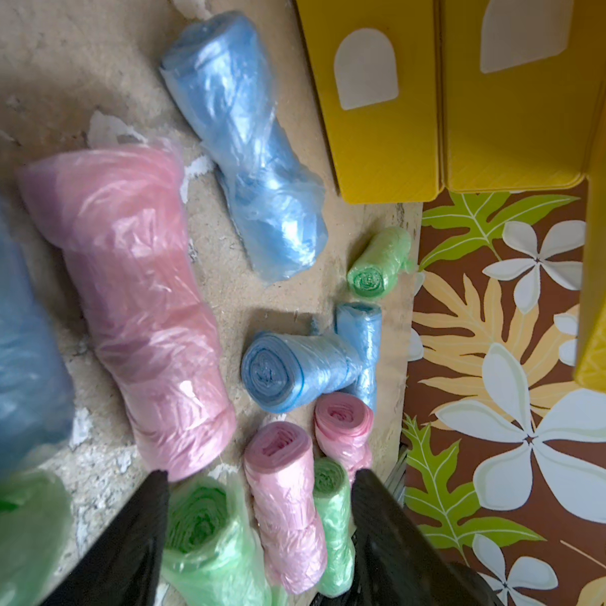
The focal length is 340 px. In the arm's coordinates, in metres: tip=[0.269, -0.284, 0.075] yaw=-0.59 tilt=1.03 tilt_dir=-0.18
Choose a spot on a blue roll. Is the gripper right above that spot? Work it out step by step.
Blue roll: at (293, 369)
Spot straight below the gripper: (169, 447)
Gap right in the image ~ 0.073 m
Gap up in the image ~ 0.007 m
Image right, in the arm's axes = (cos(yaw), sin(yaw)) = (cos(-0.59), sin(-0.59)) = (0.831, -0.556)
Image up, in the arm's axes = (-sin(yaw), cos(yaw)) = (0.556, 0.831)
Move = gap right * image right + gap up * image up = 0.073 * (0.831, -0.556) + 0.007 * (0.556, 0.831) = (0.065, -0.035) m
Goal = tip + move = (0.269, -0.284) + (0.065, -0.035) = (0.334, -0.319) m
Length of the move = sqrt(0.065**2 + (-0.035)**2) = 0.074 m
Lined up (within 0.02 m)? 0.074 >= 0.02, so no
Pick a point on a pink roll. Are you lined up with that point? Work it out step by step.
Pink roll: at (102, 198)
Spot straight below the gripper: (169, 447)
Gap right in the image ~ -0.023 m
Gap up in the image ~ 0.075 m
Image right, in the arm's axes = (cos(yaw), sin(yaw)) = (cos(-0.59), sin(-0.59)) = (0.831, -0.556)
Image up, in the arm's axes = (-sin(yaw), cos(yaw)) = (0.556, 0.831)
Move = gap right * image right + gap up * image up = -0.023 * (0.831, -0.556) + 0.075 * (0.556, 0.831) = (0.023, 0.075) m
Goal = tip + move = (0.269, -0.284) + (0.023, 0.075) = (0.292, -0.209) m
Length of the move = sqrt(0.023**2 + 0.075**2) = 0.078 m
Lined up (within 0.02 m)? 0.078 >= 0.02, so no
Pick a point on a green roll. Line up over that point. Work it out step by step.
Green roll: at (385, 259)
Spot straight below the gripper: (169, 447)
Gap right in the image ~ 0.242 m
Gap up in the image ~ 0.055 m
Image right, in the arm's axes = (cos(yaw), sin(yaw)) = (cos(-0.59), sin(-0.59)) = (0.831, -0.556)
Image up, in the arm's axes = (-sin(yaw), cos(yaw)) = (0.556, 0.831)
Move = gap right * image right + gap up * image up = 0.242 * (0.831, -0.556) + 0.055 * (0.556, 0.831) = (0.232, -0.089) m
Goal = tip + move = (0.269, -0.284) + (0.232, -0.089) = (0.501, -0.373) m
Length of the move = sqrt(0.232**2 + (-0.089)**2) = 0.248 m
Lined up before the move (within 0.02 m)? 0.248 >= 0.02, so no
